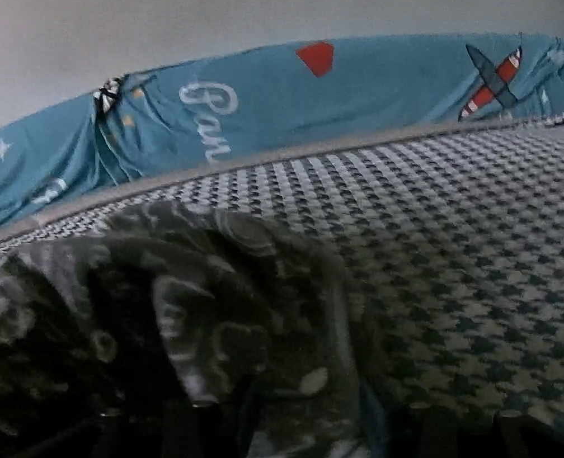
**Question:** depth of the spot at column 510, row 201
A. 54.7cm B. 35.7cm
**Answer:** B

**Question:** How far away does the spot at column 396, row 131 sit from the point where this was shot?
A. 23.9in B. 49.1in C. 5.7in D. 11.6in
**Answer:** A

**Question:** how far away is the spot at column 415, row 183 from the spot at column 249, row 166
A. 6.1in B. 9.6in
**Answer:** B

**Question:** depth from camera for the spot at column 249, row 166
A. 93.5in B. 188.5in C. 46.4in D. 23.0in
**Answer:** D

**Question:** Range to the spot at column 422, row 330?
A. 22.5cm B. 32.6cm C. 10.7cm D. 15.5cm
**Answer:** A

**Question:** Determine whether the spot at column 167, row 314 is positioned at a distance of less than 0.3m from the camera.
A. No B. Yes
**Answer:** B

